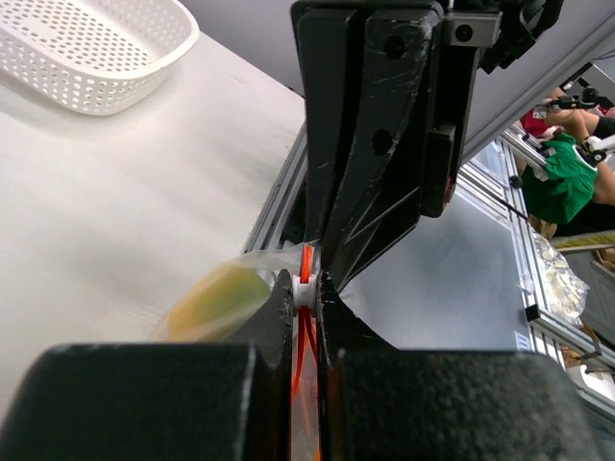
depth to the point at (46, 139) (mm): 405
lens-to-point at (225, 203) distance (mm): 484
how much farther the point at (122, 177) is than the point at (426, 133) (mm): 269
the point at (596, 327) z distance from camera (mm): 2911
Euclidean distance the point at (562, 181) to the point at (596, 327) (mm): 2380
